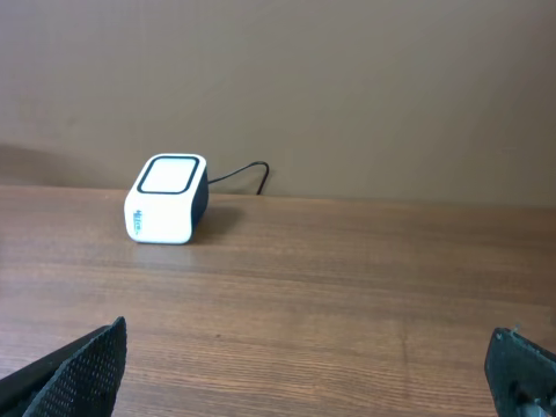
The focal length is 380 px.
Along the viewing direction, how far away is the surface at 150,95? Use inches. That's 24 in.
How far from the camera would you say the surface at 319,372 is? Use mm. The depth is 313 mm.
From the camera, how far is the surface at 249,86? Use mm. Approximately 582 mm.
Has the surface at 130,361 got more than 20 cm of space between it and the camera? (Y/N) Y
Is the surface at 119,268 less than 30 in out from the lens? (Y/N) Y
